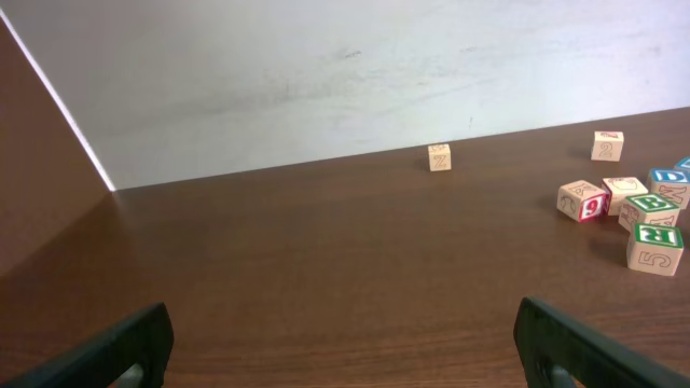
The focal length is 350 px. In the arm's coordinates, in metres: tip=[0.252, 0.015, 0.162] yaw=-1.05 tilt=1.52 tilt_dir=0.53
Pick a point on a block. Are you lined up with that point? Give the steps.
Block: pixel (654, 243)
Going straight down, the gripper lands: below the image
Error right in the image ≈ 0.230 m
Error up in the image ≈ 0.161 m
Image right, in the arm's axes = (cos(yaw), sin(yaw)) = (cos(-1.05), sin(-1.05)) = (0.498, -0.867)
Image up, in the arm's axes = (-sin(yaw), cos(yaw)) = (0.867, 0.498)
Move = error right · image right + error up · image up = 0.230 · (0.498, -0.867) + 0.161 · (0.867, 0.498) = (0.254, -0.119) m
Target = tip + move = (0.252, 0.015) + (0.254, -0.119) = (0.506, -0.104) m
Distance to move = √(0.254² + (-0.119)²) = 0.280 m
Lined up (within 0.02 m)? 0.280 ≥ 0.02, so no
